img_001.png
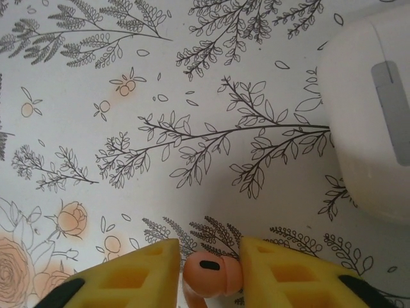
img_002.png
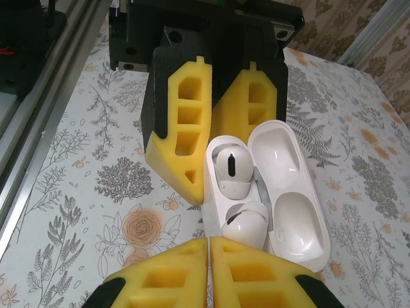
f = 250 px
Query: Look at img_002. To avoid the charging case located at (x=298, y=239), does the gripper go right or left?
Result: left
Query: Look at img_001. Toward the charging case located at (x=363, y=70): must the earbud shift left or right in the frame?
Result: right
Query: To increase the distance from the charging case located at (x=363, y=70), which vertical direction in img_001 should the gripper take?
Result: down
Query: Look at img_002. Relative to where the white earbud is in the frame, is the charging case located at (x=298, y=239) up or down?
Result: down
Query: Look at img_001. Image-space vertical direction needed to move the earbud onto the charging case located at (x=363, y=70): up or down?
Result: up
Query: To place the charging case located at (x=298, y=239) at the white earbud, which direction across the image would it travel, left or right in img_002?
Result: left
